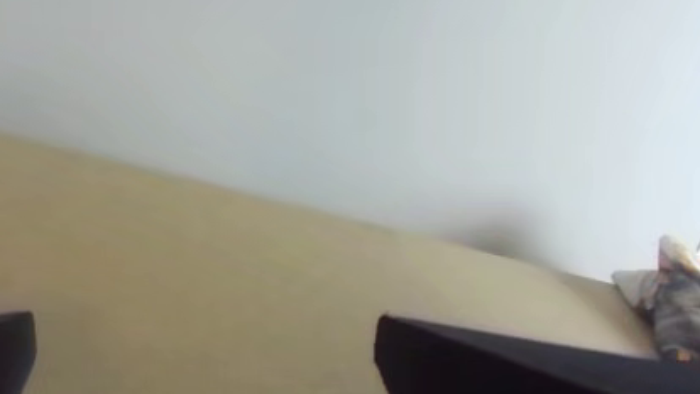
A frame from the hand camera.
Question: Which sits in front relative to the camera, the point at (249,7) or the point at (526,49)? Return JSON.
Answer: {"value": "point at (249,7)"}

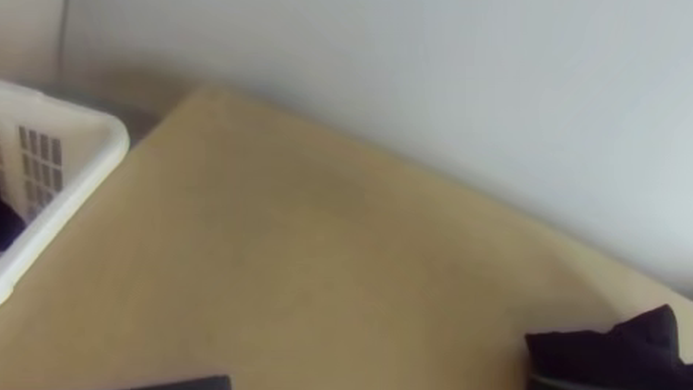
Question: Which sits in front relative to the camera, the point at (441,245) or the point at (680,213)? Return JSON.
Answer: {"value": "point at (441,245)"}

